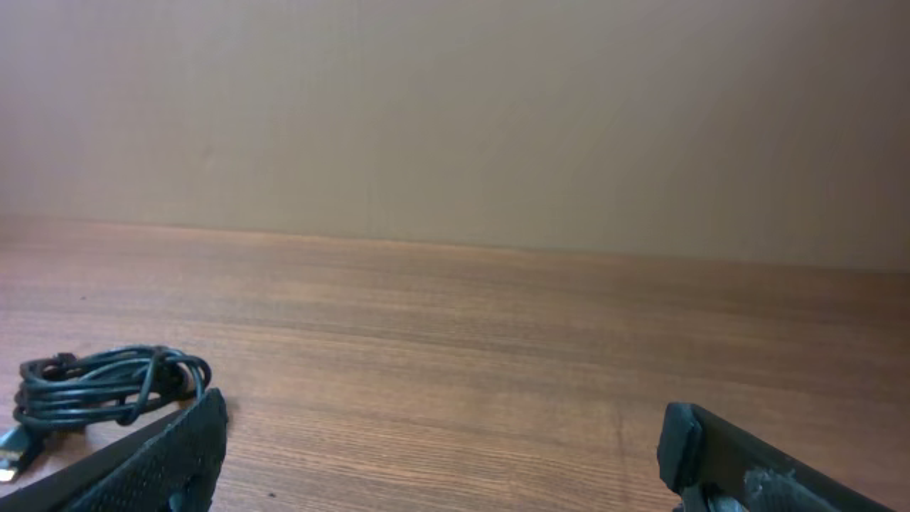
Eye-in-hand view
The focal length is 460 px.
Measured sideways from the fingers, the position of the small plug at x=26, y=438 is 0.290 m left.
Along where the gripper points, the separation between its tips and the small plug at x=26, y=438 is 0.158 m.
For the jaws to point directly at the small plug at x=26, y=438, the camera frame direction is down.
